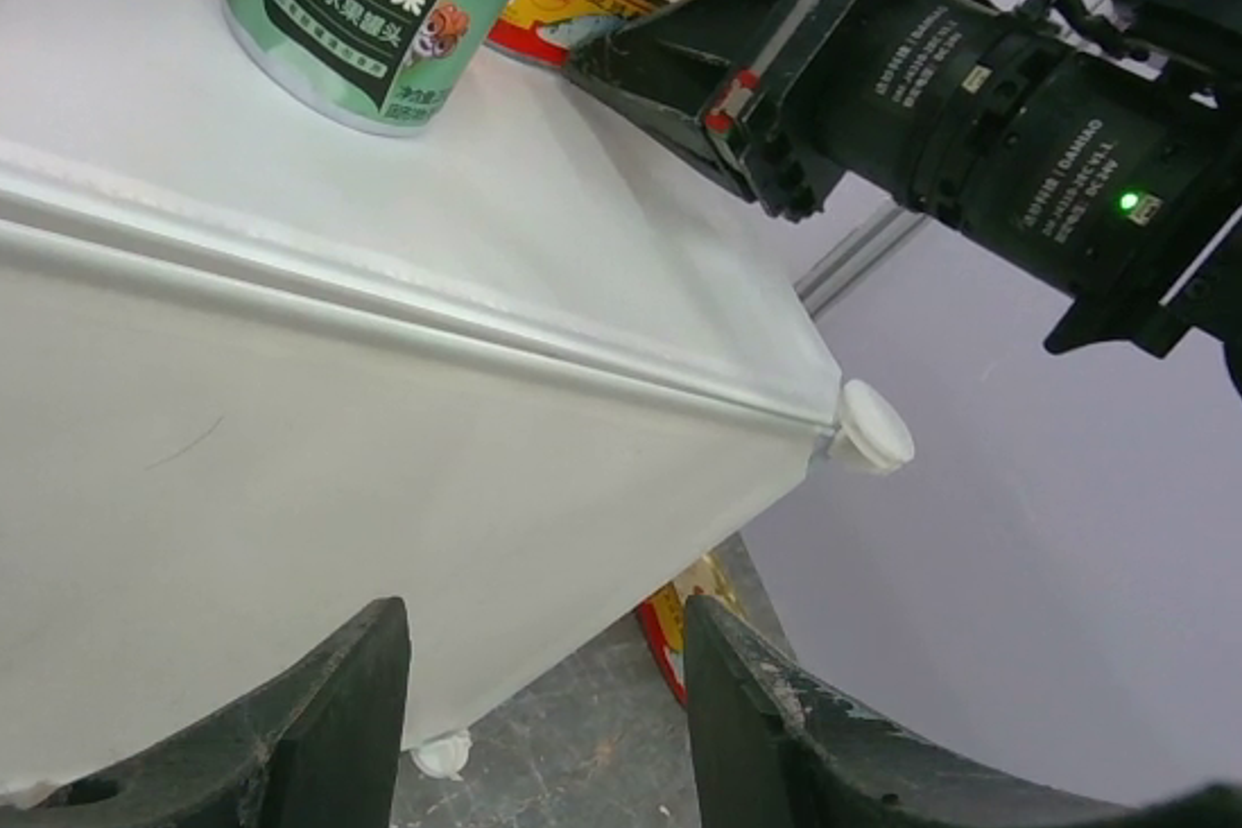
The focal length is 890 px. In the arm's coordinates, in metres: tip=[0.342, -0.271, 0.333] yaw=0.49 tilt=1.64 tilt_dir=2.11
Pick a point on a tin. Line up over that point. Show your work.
Tin: pixel (369, 41)
Going straight down, the gripper lands at: (511, 643)
Error right in the image ≈ -0.061 m
Error up in the image ≈ 0.143 m
Image right, in the arm's axes = (cos(yaw), sin(yaw)) = (cos(0.49), sin(0.49)) = (0.882, 0.471)
Image up, in the arm's axes = (-sin(yaw), cos(yaw)) = (-0.471, 0.882)
Move = error right * image right + error up * image up = -0.061 * (0.882, 0.471) + 0.143 * (-0.471, 0.882) = (-0.121, 0.097) m
New position = tip + move = (0.342, -0.271) + (-0.121, 0.097) = (0.221, -0.174) m
Distance to move = sqrt((-0.121)^2 + 0.097^2) = 0.155 m
Lined up before the move (within 0.02 m)? 0.155 >= 0.02, so no
